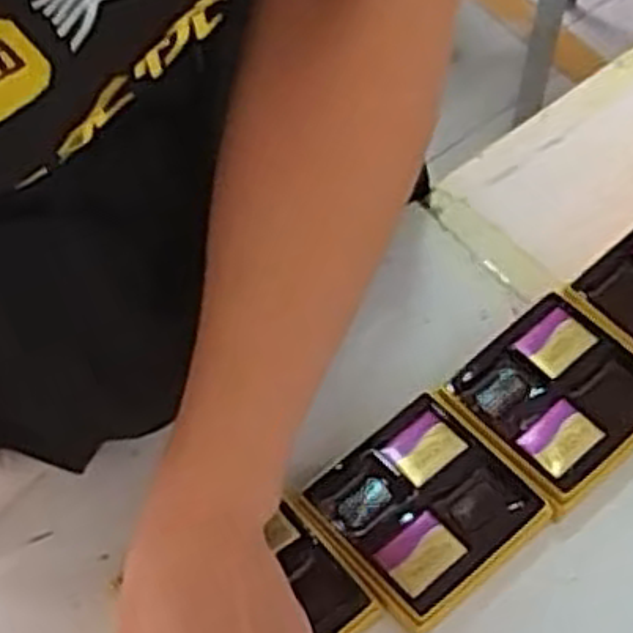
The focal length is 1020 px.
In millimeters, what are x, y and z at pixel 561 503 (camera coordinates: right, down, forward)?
(130, 99, 527)

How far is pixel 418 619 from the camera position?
49.3 centimetres

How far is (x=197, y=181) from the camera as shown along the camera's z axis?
15.32 inches

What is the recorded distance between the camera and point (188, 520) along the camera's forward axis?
0.39m

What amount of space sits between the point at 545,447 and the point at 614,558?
0.228ft

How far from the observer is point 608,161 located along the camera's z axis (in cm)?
71.5

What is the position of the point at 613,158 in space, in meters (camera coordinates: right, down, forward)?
(0.204, -0.107, 0.716)

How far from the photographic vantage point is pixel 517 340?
0.58 metres

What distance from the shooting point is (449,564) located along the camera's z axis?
0.51m

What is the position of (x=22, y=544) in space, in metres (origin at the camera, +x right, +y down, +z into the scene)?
(-0.158, 0.122, 0.543)

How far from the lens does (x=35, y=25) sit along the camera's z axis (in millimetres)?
242

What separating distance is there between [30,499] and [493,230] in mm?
327

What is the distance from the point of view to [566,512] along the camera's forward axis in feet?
1.74

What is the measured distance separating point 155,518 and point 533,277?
0.33 m

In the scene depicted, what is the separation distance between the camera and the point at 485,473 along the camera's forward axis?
21.11 inches

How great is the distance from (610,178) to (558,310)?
17.0cm
